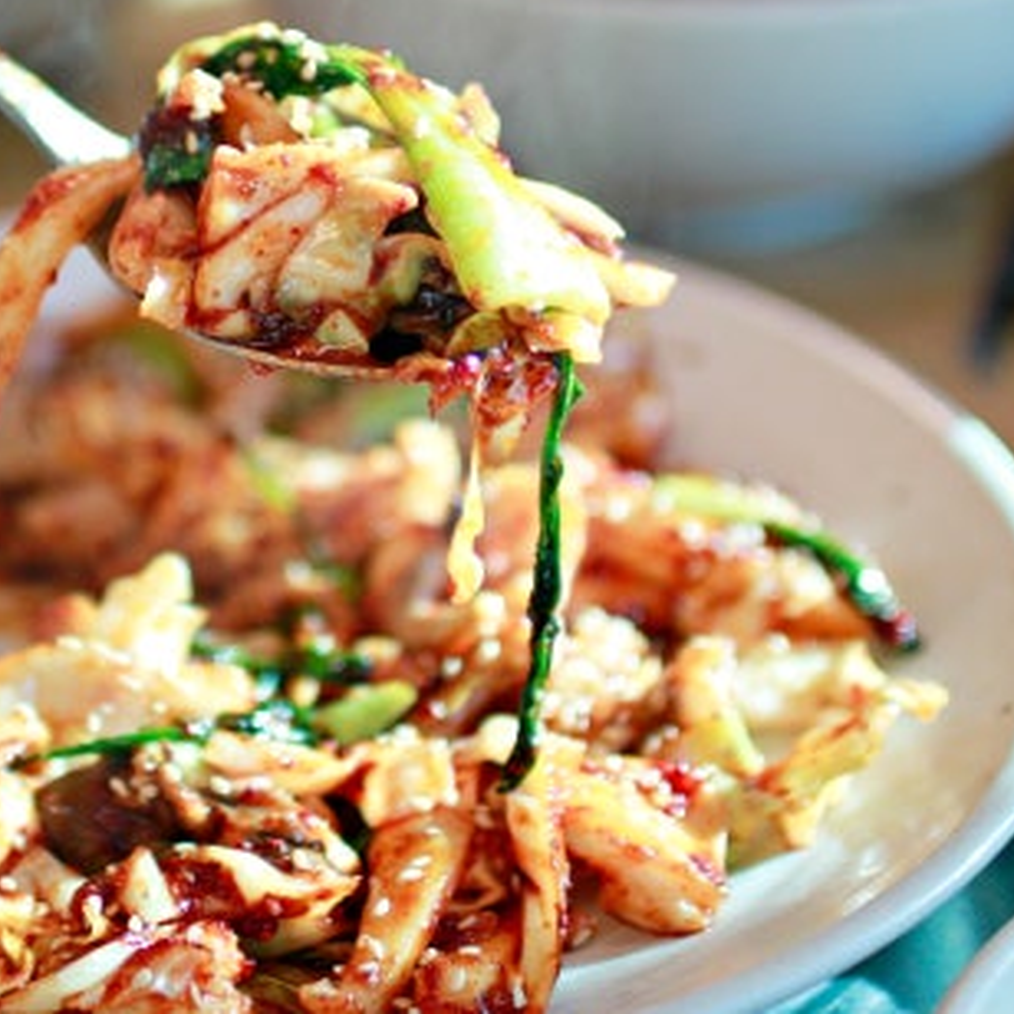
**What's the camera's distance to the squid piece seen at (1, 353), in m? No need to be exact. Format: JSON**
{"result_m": 0.47}

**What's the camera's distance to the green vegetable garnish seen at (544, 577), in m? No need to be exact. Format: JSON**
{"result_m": 0.46}

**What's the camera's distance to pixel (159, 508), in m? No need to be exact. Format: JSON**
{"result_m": 0.54}

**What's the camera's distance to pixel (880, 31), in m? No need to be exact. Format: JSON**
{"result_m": 0.59}

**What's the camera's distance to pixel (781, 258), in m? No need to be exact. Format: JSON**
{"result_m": 0.64}

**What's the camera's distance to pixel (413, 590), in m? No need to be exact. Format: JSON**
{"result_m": 0.51}

